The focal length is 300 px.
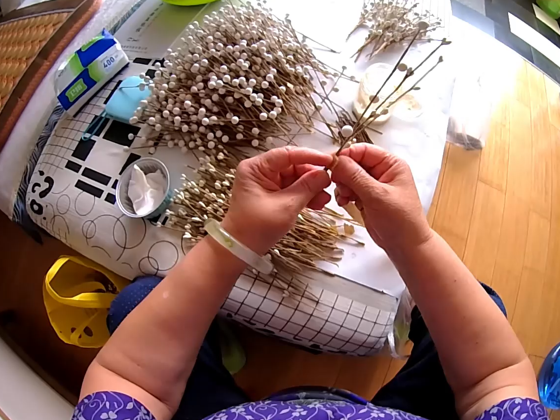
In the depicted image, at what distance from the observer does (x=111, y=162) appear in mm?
423

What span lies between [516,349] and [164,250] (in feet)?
1.450

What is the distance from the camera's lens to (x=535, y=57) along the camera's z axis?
3.545ft

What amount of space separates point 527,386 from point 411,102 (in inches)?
17.78

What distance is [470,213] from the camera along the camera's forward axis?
0.805 metres

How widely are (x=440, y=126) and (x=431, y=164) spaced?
3.21 inches

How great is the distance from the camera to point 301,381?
69.3 centimetres

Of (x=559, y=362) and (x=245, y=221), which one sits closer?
(x=245, y=221)

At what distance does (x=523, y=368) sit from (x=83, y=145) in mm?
698

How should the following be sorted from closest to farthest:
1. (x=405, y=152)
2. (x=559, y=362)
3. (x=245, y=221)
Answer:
(x=245, y=221), (x=405, y=152), (x=559, y=362)

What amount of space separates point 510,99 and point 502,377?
122.7 cm

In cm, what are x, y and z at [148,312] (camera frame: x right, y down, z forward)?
(-12.5, 9.2, 25.1)

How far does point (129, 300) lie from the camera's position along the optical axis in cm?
31.3

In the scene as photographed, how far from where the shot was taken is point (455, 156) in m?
0.869

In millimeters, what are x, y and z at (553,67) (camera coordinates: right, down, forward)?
(1544, -896, 1074)

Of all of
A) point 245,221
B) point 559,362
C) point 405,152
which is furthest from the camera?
point 559,362

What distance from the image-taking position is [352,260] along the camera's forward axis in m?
0.382

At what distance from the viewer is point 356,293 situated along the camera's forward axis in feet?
1.222

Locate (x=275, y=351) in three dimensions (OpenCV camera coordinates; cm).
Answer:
(-2.1, 35.9, 71.5)

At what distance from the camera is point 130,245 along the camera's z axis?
1.290ft

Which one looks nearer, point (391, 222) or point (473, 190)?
point (391, 222)

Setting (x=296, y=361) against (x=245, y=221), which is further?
(x=296, y=361)

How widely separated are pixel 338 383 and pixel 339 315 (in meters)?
0.458
